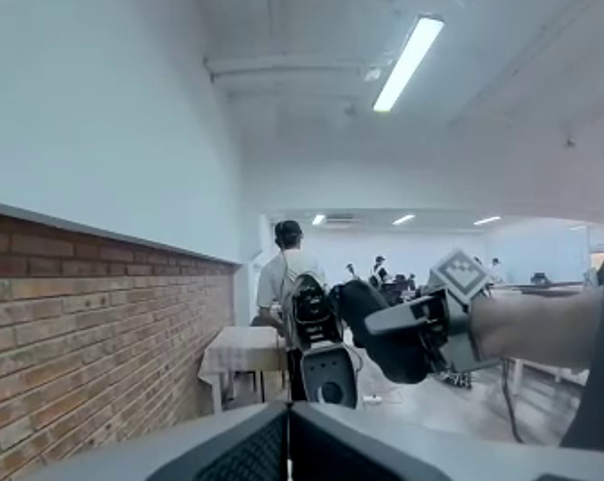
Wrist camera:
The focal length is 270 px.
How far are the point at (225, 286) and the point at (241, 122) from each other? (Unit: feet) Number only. 6.5
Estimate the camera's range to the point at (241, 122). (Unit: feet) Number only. 10.4
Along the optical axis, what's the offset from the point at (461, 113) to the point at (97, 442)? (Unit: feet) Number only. -8.9
